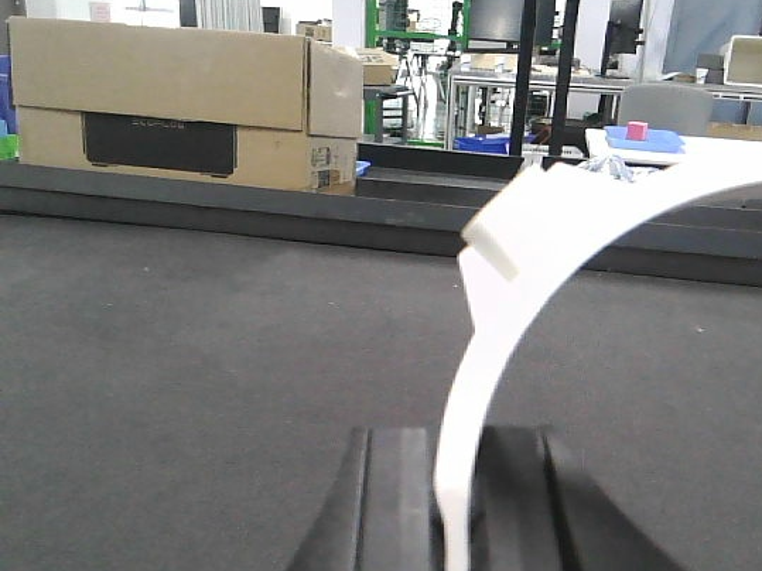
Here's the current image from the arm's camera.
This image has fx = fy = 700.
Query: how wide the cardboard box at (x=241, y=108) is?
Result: about 21.4 centimetres
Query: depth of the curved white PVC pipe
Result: about 12.1 centimetres
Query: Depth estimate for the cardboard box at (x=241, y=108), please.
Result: about 101.7 centimetres
